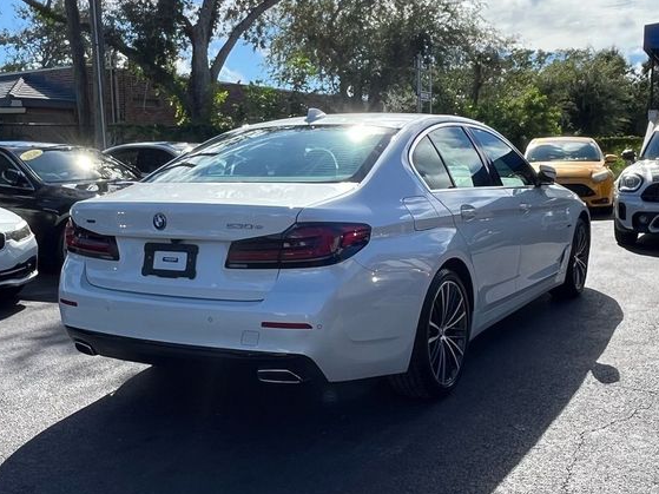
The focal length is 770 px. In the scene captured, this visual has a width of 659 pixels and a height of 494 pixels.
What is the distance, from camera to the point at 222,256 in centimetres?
361

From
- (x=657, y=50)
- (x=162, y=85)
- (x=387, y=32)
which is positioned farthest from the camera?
(x=387, y=32)

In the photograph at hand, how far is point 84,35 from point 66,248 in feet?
68.9

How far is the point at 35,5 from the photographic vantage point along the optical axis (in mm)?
23329

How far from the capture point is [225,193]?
12.7ft

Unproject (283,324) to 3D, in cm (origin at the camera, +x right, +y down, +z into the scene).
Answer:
(-20, 35, 344)

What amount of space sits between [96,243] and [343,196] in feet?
4.32

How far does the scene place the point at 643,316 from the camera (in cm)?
617

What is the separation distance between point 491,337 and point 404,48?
2377 centimetres

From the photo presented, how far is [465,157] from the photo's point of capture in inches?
200

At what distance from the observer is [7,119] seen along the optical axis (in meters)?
26.5

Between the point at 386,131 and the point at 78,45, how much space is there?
16786mm

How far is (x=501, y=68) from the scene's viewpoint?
34723 mm

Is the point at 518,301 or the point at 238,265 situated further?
the point at 518,301

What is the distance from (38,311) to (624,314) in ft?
16.3

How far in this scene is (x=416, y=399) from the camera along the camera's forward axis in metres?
4.28

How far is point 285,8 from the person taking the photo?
2780cm

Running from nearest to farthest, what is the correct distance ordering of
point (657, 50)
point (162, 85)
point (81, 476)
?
point (81, 476) → point (657, 50) → point (162, 85)

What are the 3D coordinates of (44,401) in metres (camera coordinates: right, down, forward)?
(-1.64, 0.89, 4.44)

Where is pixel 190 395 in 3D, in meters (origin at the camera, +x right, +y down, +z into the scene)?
(-0.81, 0.86, 4.47)

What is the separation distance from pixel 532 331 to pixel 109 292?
3.29 m

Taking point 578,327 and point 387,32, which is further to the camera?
point 387,32

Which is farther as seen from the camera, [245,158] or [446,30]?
[446,30]
